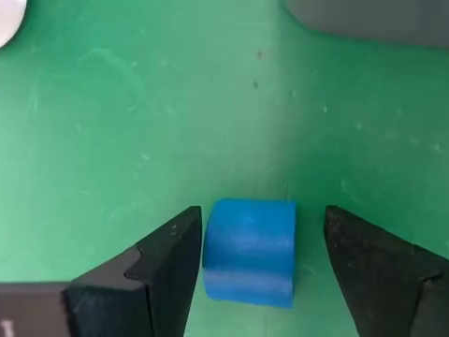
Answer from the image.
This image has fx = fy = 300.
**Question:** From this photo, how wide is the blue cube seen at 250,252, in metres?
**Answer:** 0.029 m

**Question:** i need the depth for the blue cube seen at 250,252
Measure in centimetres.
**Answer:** 9.4 cm

